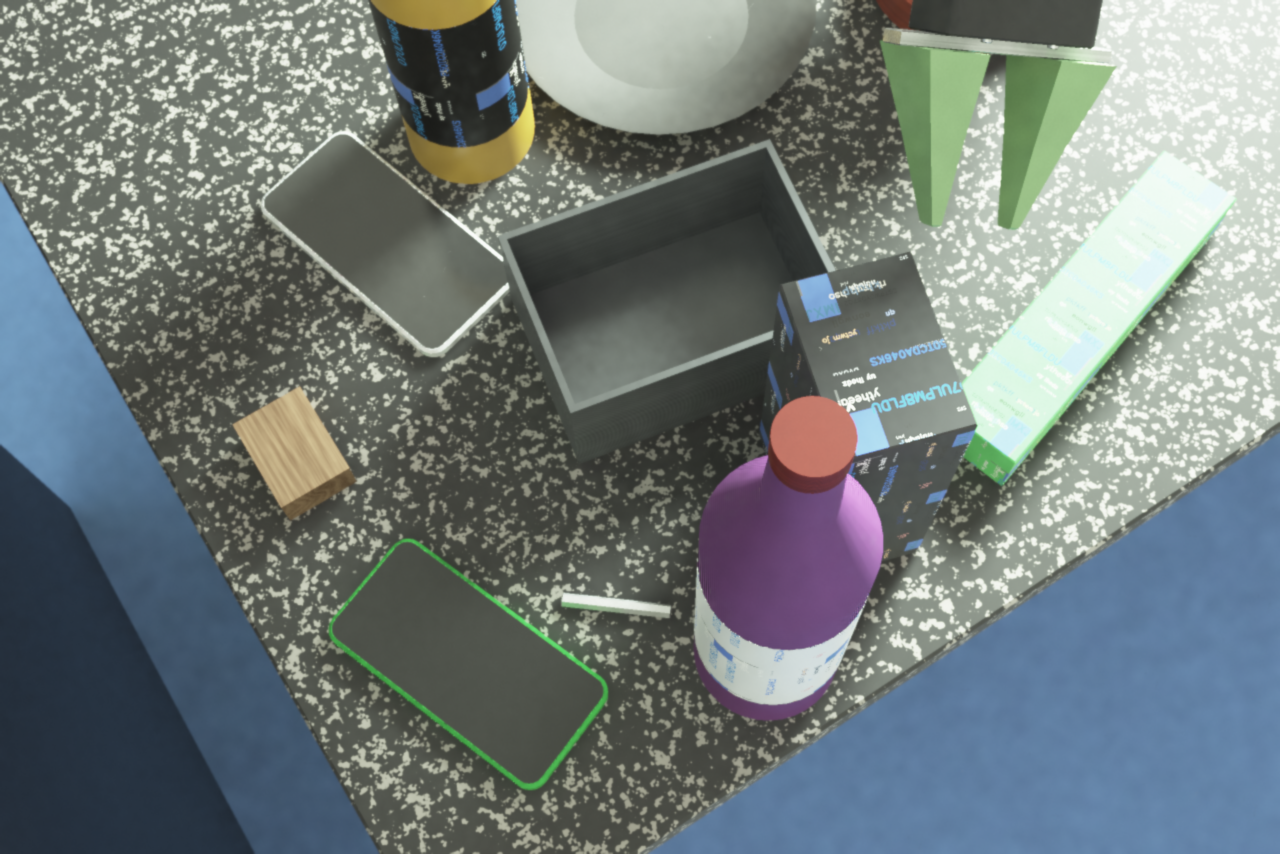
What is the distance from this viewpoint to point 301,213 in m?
0.909

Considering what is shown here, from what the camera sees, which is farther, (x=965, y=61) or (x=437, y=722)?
(x=437, y=722)

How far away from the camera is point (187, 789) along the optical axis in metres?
1.531

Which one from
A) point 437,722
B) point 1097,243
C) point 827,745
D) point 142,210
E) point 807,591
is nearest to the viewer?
point 807,591

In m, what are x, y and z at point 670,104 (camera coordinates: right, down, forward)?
(0.018, -0.192, 0.929)

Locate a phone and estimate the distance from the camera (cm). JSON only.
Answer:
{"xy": [469, 663], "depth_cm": 80.6}

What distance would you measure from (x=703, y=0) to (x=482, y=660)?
0.433 meters

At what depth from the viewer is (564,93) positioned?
0.926 meters

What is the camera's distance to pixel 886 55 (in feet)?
2.184

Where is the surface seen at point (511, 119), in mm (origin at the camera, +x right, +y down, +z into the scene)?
(-73, -175, 885)

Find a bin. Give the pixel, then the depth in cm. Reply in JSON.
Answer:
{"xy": [661, 296], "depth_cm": 88.9}

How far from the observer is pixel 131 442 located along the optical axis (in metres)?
1.863

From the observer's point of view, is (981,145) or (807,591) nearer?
(807,591)

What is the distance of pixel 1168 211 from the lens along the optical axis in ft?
2.840

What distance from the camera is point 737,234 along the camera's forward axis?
0.903 meters

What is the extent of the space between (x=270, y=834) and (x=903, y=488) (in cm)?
117.5

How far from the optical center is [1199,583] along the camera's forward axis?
1772 millimetres

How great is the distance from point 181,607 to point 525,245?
3.599 feet

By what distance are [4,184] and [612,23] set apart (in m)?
0.379
